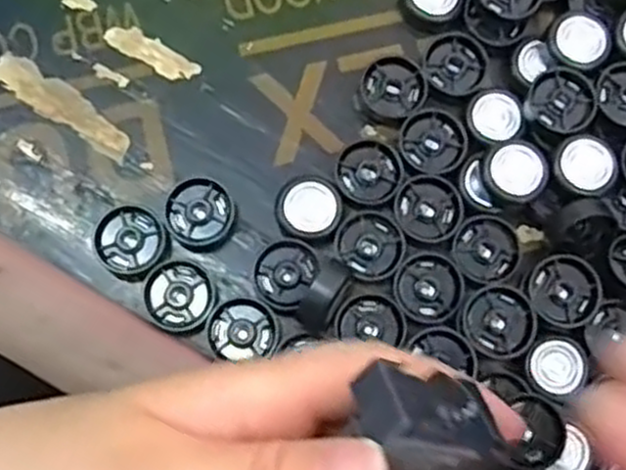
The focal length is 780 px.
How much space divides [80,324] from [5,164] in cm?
6.6

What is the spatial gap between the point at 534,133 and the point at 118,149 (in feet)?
0.50

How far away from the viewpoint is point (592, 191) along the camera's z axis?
0.27 meters

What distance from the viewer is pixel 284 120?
11.51 inches

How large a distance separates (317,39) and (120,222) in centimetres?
10.2

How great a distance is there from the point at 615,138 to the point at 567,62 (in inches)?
1.29

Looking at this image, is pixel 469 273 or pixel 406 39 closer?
pixel 469 273

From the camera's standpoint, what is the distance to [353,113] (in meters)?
0.29

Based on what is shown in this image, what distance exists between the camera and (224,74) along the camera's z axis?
29.4 centimetres

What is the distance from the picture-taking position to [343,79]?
0.30 m

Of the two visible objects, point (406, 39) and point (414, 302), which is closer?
point (414, 302)

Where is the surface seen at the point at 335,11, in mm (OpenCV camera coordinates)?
(9, -86, 301)

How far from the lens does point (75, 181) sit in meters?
0.28

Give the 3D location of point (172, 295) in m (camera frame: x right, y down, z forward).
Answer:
(-0.048, 0.021, 0.268)

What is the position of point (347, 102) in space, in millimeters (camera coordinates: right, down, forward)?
(13, -50, 294)

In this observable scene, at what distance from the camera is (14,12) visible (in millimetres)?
294

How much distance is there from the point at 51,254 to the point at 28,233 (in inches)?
0.44

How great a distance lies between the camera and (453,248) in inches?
10.86

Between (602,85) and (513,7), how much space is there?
43mm

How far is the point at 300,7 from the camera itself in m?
0.30
